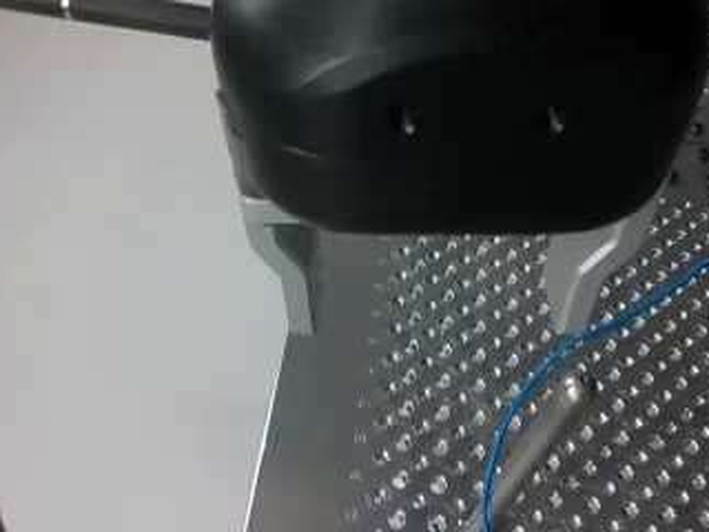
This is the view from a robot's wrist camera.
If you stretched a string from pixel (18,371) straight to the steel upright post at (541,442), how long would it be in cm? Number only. 28.9
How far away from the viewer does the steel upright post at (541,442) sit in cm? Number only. 23.4
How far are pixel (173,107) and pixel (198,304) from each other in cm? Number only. 20.2
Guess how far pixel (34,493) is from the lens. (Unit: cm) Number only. 33.5
